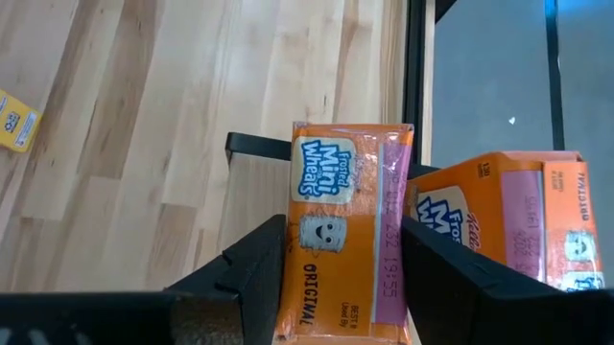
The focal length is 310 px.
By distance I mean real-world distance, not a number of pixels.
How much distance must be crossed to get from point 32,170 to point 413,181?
36.7cm

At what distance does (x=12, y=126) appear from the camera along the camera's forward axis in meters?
0.29

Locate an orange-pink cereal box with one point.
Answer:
[346,230]

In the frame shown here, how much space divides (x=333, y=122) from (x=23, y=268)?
14.01 inches

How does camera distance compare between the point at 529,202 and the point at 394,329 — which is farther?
the point at 529,202

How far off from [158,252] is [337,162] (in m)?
0.30

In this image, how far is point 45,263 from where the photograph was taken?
300mm

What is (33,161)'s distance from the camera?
31.3 centimetres

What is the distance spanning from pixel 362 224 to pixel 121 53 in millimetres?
382

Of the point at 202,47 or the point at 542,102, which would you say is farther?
the point at 542,102

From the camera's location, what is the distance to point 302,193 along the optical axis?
0.10 m

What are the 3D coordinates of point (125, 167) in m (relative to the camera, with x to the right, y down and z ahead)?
(-0.202, -0.006, 0.332)

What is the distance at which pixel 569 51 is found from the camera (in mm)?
1758

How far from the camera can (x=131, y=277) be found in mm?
314

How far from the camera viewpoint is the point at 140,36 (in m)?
0.36

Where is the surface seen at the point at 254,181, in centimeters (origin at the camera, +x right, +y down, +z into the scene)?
(-4.0, 0.6, 21.3)

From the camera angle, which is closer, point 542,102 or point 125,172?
point 125,172

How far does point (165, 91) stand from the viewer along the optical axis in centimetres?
35.6
